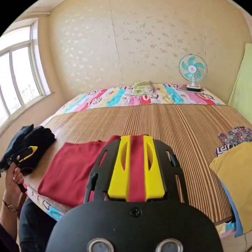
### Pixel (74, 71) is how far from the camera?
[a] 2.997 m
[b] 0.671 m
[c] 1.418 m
[c]

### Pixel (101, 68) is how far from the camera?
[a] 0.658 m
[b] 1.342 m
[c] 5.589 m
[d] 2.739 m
[b]

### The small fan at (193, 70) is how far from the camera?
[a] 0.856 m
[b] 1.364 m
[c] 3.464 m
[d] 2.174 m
[a]

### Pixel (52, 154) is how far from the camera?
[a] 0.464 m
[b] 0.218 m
[a]

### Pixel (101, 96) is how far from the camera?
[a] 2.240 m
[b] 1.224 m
[b]

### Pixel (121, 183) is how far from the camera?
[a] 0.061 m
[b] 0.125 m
[a]

